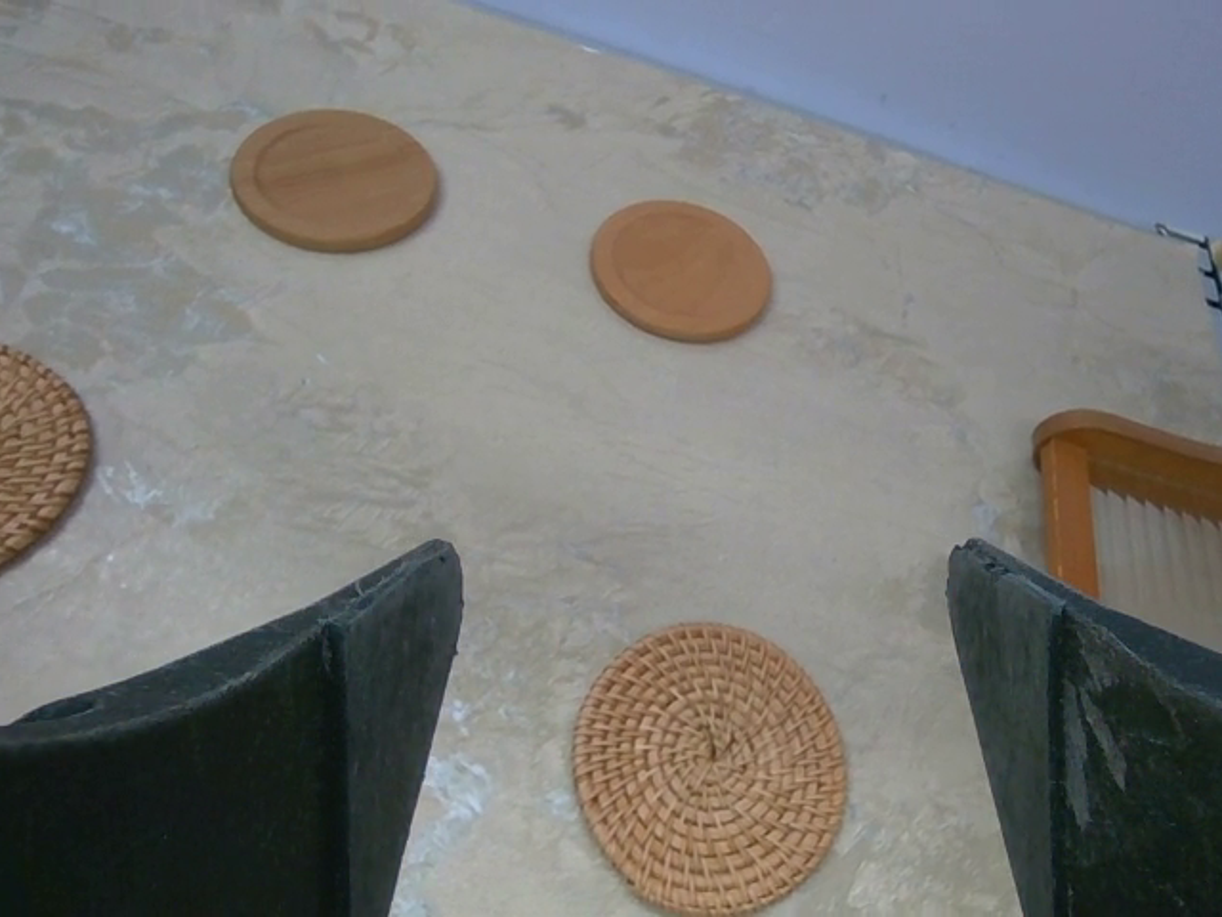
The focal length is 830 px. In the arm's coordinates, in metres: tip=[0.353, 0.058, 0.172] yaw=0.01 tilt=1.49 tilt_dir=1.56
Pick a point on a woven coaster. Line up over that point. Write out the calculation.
Woven coaster: pixel (711, 778)
Going straight down, the gripper lands at: (606, 776)
Offset right in the image ≈ 0.036 m
Offset up in the image ≈ 0.001 m
Image right, in the arm's axes = (cos(yaw), sin(yaw)) = (cos(0.01), sin(0.01)) = (1.000, 0.010)
Image up, in the arm's axes = (-sin(yaw), cos(yaw)) = (-0.010, 1.000)
Move = offset right * image right + offset up * image up = 0.036 * (1.000, 0.010) + 0.001 * (-0.010, 1.000) = (0.036, 0.001) m
Goal = tip + move = (0.353, 0.058) + (0.036, 0.001) = (0.389, 0.059) m
Length of the move = sqrt(0.036^2 + 0.001^2) = 0.036 m
Lined up already (within 0.02 m)? 0.036 >= 0.02, so no
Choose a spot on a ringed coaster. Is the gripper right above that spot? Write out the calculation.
Ringed coaster: pixel (335, 176)
Going straight down, the gripper lands at: (606, 776)
Offset right in the image ≈ -0.147 m
Offset up in the image ≈ 0.259 m
Image right, in the arm's axes = (cos(yaw), sin(yaw)) = (cos(0.01), sin(0.01)) = (1.000, 0.010)
Image up, in the arm's axes = (-sin(yaw), cos(yaw)) = (-0.010, 1.000)
Move = offset right * image right + offset up * image up = -0.147 * (1.000, 0.010) + 0.259 * (-0.010, 1.000) = (-0.150, 0.258) m
Goal = tip + move = (0.353, 0.058) + (-0.150, 0.258) = (0.203, 0.316) m
Length of the move = sqrt((-0.150)^2 + 0.258^2) = 0.298 m
Lined up (within 0.02 m)? 0.298 >= 0.02, so no
